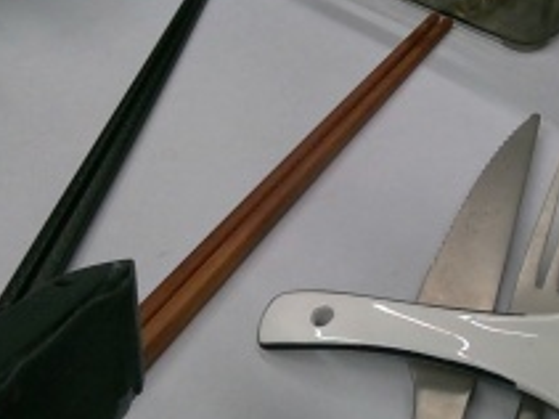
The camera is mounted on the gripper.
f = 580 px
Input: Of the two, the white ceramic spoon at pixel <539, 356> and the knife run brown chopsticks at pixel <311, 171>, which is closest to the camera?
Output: the white ceramic spoon
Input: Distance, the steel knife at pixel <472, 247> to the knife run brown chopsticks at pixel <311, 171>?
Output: approximately 0.061 meters
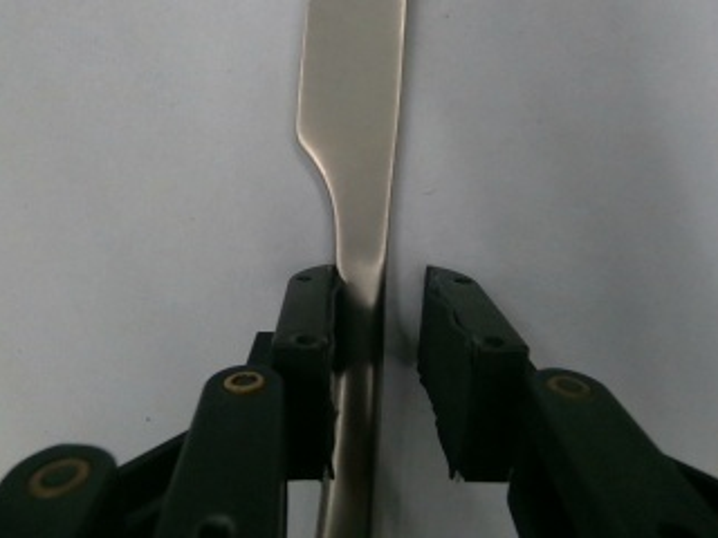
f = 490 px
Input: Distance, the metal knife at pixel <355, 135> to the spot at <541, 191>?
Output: approximately 0.041 meters
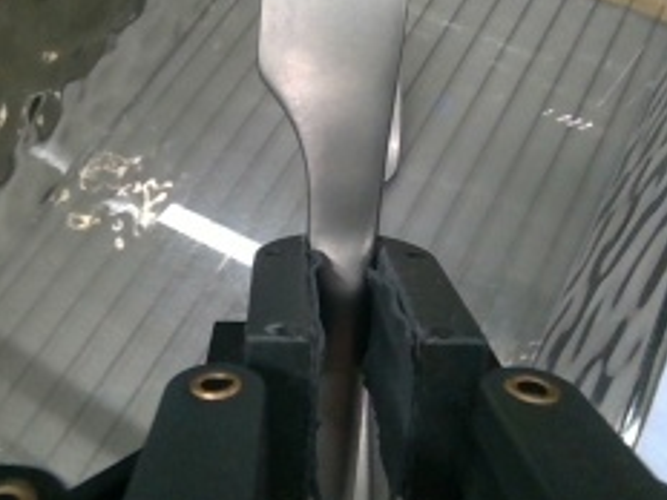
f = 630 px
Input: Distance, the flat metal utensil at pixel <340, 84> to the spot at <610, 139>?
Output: approximately 0.147 meters
